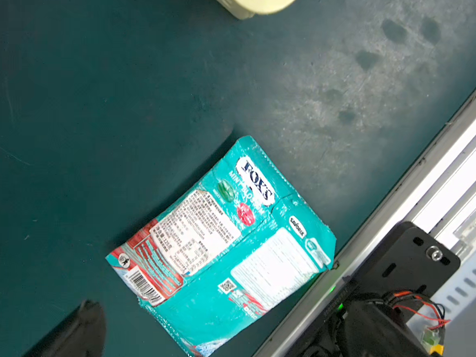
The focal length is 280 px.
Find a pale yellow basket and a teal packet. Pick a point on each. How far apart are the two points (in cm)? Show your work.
Pale yellow basket: pixel (245, 3), depth ≈ 11.9 cm
Teal packet: pixel (240, 243), depth ≈ 22.0 cm
Offset in the image plane ≈ 12.5 cm
Depth offset = 22.0 - 11.9 = 10.1 cm
Total distance = √(offset in the image plane² + depth offset²) = √(12.5² + 10.1²) = 16.1 cm
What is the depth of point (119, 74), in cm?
20.5
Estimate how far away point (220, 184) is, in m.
0.212
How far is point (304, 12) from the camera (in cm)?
19.8
